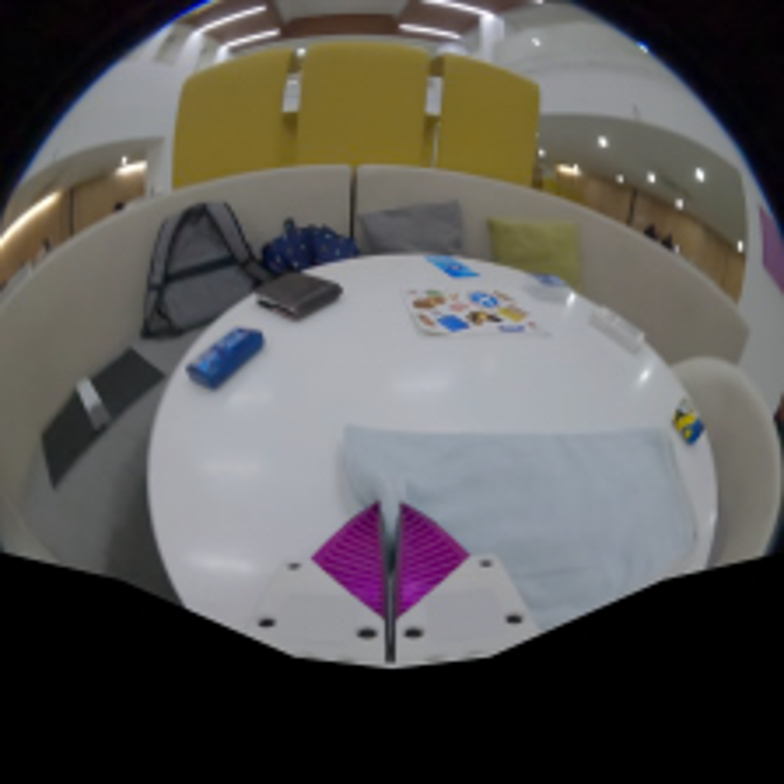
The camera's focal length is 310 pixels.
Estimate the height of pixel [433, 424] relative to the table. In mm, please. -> 0 mm.
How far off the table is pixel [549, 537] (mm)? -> 15 mm.
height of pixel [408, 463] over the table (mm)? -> 19 mm.
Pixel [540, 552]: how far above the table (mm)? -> 16 mm.
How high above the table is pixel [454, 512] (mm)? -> 21 mm.
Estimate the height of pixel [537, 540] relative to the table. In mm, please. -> 16 mm.
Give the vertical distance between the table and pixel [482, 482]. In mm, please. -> 19 mm.
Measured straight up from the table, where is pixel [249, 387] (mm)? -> 0 mm.
